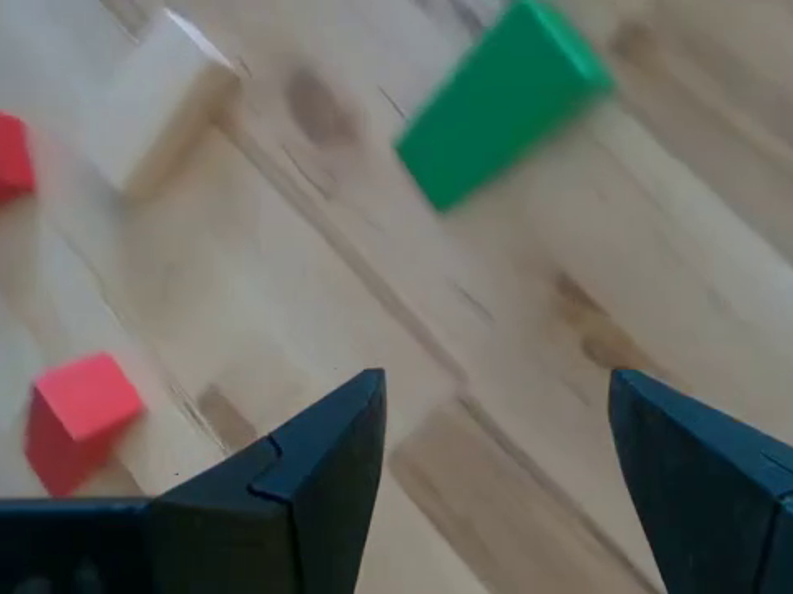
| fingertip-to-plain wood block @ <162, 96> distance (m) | 0.16 |
